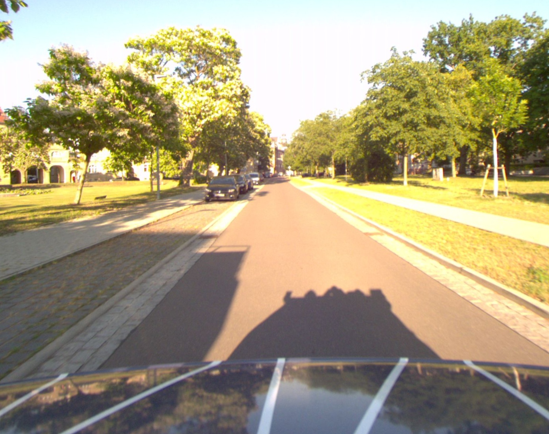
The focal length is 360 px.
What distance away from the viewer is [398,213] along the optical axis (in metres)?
12.8

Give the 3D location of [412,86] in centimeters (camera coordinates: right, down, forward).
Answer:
(824, -774, 2061)

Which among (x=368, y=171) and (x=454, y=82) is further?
(x=454, y=82)

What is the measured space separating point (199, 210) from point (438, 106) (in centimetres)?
1515

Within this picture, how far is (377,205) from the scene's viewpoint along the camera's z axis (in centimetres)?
1550

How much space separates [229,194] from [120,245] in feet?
35.5

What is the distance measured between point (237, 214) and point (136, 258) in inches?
305

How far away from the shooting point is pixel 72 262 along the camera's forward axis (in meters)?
7.29

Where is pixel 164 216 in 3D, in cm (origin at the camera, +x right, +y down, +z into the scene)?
(-416, -6, 1400)

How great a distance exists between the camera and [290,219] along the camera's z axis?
13083 millimetres

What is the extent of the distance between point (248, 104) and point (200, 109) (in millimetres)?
10482

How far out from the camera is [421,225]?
10146 millimetres

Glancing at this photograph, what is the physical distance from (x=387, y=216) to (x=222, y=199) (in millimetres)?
9911

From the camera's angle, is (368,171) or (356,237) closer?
(356,237)

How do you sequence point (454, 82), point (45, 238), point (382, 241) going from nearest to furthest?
point (382, 241), point (45, 238), point (454, 82)

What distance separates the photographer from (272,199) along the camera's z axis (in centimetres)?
2202

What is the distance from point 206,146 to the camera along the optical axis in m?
44.2

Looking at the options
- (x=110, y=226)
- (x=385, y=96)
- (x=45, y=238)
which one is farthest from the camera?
(x=385, y=96)

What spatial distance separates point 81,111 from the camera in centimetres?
1263

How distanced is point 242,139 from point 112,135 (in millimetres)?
56990

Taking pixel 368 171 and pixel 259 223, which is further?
pixel 368 171

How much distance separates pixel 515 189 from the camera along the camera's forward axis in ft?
66.5

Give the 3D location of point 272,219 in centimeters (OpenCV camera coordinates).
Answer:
(-4, 7, 1305)
